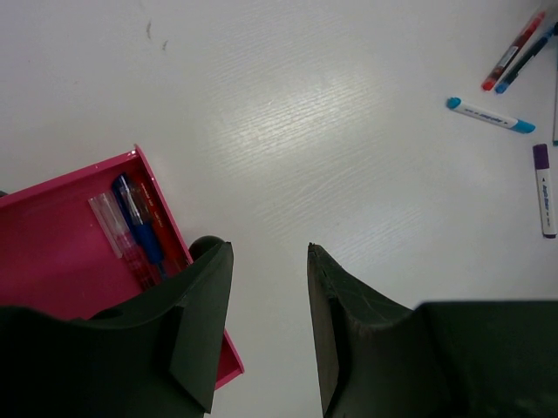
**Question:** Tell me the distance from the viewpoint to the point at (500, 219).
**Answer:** The distance between the lens and the point at (500, 219) is 16.3 inches.

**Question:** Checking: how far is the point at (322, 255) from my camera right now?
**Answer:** The range from the camera to the point at (322, 255) is 5.0 inches.

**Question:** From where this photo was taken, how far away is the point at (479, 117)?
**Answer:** In camera coordinates, the point at (479, 117) has a depth of 15.1 inches.

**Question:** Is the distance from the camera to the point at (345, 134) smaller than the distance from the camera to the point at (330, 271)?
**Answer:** No.

